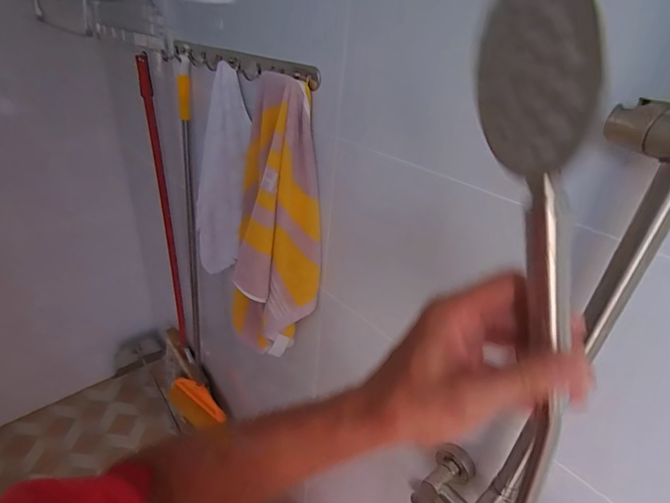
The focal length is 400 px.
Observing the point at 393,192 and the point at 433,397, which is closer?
the point at 433,397

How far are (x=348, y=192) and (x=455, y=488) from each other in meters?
0.488

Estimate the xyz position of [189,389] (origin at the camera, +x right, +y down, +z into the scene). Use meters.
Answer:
(-0.540, 0.510, 1.446)

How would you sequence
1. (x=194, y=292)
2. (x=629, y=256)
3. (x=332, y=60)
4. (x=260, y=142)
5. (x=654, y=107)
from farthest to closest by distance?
1. (x=194, y=292)
2. (x=260, y=142)
3. (x=332, y=60)
4. (x=629, y=256)
5. (x=654, y=107)

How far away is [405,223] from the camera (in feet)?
2.061

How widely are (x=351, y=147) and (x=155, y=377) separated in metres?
1.668

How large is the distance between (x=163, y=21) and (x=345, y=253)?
702mm

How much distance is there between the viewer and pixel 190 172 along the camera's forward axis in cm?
101.3

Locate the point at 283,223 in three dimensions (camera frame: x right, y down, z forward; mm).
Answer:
(-91, -50, 696)

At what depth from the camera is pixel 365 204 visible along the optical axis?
0.655m

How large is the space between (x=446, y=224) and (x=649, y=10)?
1.046ft

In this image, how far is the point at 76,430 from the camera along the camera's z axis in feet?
5.419

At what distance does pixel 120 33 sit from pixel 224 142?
605mm

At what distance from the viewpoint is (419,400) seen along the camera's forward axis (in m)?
0.243

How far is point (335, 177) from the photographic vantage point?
2.180ft

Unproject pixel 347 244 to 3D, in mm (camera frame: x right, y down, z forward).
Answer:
(19, -13, 711)

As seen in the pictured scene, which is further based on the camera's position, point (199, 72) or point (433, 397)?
point (199, 72)

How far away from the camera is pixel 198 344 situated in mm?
1374

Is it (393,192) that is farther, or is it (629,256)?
(393,192)

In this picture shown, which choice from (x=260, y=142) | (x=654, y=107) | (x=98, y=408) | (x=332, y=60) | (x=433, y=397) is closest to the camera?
(x=433, y=397)

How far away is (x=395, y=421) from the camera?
244mm

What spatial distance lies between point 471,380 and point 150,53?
42.85 inches

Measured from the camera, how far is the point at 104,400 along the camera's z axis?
1747mm
